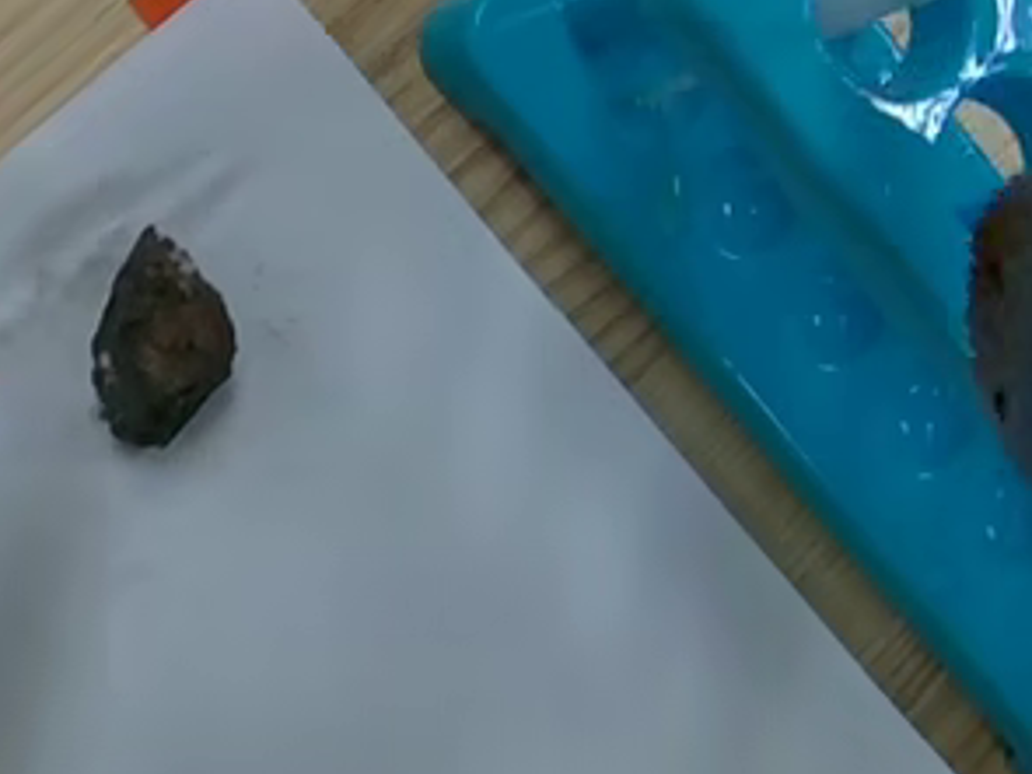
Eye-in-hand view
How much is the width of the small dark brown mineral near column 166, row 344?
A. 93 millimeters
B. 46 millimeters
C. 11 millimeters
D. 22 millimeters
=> D. 22 millimeters
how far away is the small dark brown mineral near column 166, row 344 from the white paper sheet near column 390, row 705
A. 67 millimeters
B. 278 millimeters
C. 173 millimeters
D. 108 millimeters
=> A. 67 millimeters
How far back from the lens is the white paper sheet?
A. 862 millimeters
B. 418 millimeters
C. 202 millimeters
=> C. 202 millimeters
